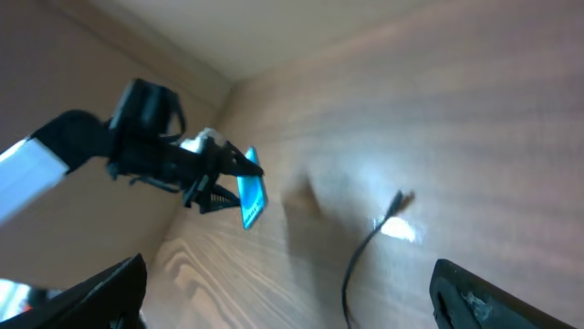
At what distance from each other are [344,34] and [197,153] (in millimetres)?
422

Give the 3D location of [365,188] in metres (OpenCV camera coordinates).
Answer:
(0.113, 0.037, 0.439)

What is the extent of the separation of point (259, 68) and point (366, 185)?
597mm

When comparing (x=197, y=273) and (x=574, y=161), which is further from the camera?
(x=197, y=273)

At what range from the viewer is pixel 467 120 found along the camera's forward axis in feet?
1.20

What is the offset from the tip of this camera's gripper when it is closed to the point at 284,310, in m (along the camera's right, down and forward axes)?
(-0.007, 0.192, 0.361)

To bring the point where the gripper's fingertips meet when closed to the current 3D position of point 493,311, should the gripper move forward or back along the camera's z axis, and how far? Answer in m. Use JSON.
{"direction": "back", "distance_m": 0.028}

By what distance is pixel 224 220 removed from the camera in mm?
703

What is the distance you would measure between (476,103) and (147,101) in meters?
0.42

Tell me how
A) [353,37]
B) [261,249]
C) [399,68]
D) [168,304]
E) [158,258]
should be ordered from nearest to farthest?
[399,68] < [261,249] < [353,37] < [168,304] < [158,258]

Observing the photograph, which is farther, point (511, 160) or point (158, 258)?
point (158, 258)

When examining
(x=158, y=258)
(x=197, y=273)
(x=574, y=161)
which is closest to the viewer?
(x=574, y=161)

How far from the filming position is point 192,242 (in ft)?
2.57

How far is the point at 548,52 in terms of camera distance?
0.33m

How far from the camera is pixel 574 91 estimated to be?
29.6 cm

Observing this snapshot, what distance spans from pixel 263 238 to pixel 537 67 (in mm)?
478

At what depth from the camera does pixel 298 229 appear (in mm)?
505

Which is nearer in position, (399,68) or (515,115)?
(515,115)

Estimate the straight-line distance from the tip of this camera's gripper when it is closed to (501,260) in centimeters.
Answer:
28.4

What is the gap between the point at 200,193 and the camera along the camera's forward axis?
0.45 metres

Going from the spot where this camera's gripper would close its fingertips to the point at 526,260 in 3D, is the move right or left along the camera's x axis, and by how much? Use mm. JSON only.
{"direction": "right", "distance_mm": 218}

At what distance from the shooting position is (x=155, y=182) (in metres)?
0.42

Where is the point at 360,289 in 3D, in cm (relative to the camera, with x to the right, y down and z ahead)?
(9.2, 16.1, 37.8)

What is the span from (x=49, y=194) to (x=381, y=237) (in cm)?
84.1

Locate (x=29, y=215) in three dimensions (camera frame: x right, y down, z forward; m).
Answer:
(-0.660, 0.131, 0.745)

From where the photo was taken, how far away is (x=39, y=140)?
316 millimetres

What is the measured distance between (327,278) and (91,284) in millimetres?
389
